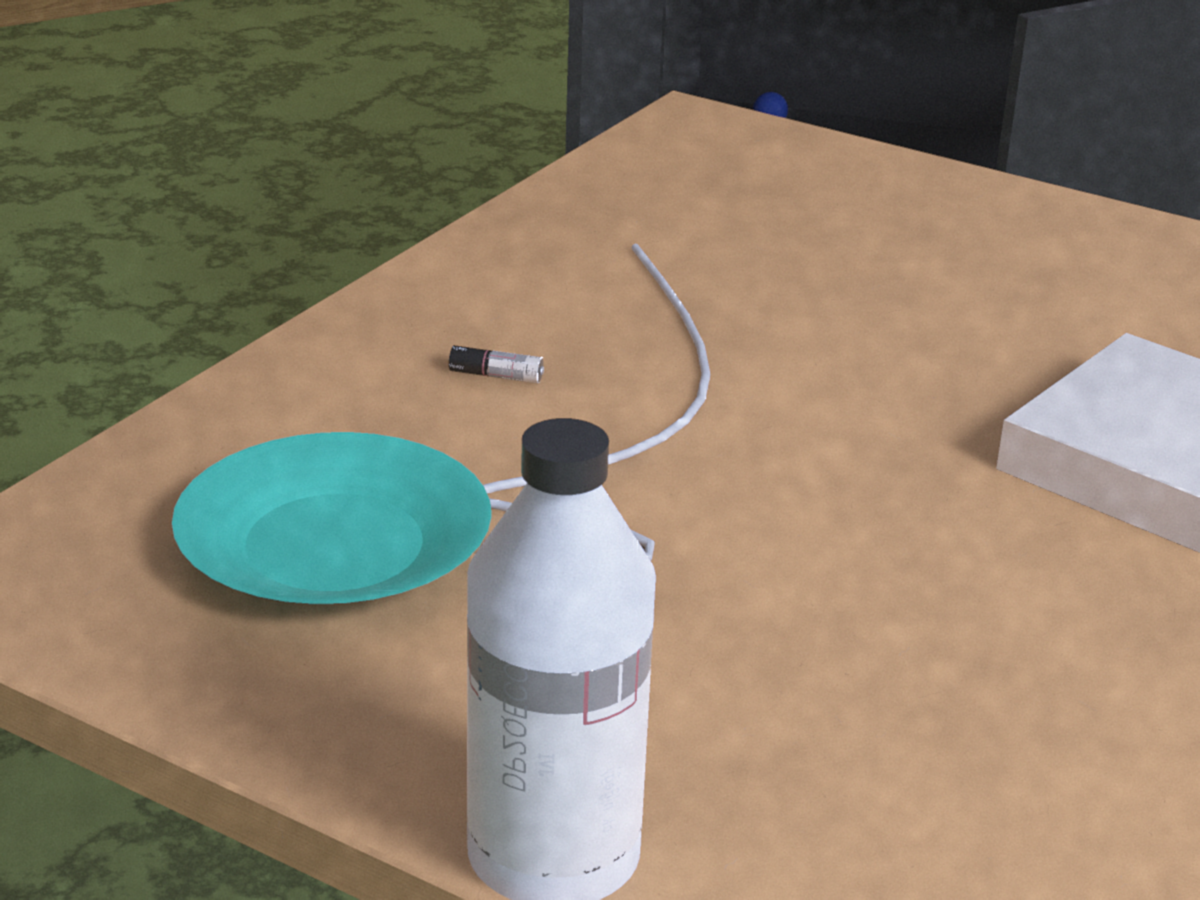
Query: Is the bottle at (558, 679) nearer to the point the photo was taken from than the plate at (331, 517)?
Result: Yes
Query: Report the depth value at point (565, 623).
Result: Roughly 69.6 centimetres
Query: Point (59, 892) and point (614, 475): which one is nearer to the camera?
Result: Point (614, 475)
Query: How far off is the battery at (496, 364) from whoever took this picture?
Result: Roughly 110.1 centimetres
